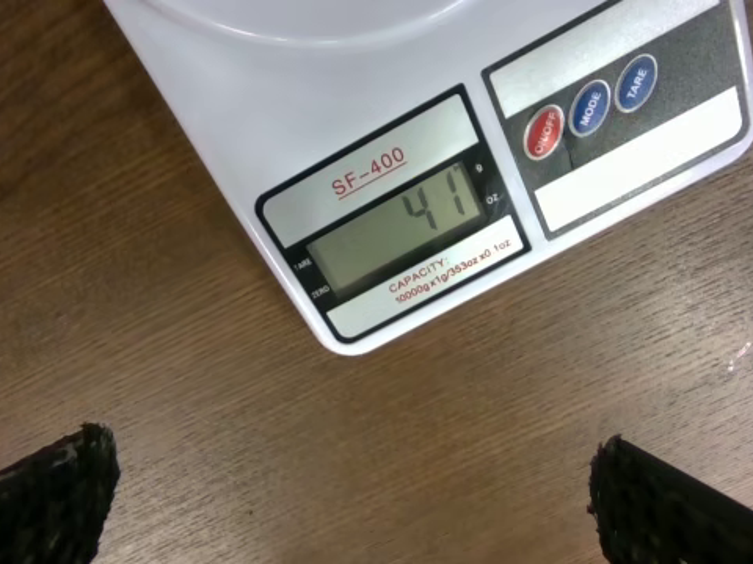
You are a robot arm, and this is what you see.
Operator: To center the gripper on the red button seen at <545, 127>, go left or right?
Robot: right
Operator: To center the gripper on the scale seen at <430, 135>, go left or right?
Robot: right
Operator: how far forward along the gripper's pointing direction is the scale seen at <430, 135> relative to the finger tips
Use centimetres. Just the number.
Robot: 7.8
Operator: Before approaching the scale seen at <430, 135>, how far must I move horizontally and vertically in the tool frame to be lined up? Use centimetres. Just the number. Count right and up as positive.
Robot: 2.0, 4.6
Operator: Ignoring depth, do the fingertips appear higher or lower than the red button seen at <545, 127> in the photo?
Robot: lower
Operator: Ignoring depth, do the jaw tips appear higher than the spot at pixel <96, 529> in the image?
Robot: yes
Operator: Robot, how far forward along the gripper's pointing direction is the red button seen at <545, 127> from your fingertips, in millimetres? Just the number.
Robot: 82
